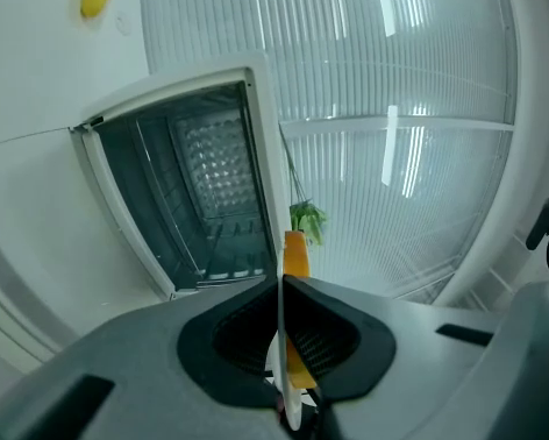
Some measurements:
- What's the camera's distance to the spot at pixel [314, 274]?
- Roughly 78.4 centimeters from the viewpoint.
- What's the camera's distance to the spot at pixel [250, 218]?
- Roughly 50.6 centimeters from the viewpoint.
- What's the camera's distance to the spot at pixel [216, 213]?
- Roughly 51.3 centimeters from the viewpoint.
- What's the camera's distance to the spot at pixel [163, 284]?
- Roughly 30.2 centimeters from the viewpoint.
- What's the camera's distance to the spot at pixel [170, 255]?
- Roughly 32.2 centimeters from the viewpoint.
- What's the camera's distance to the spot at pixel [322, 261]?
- Roughly 74.2 centimeters from the viewpoint.
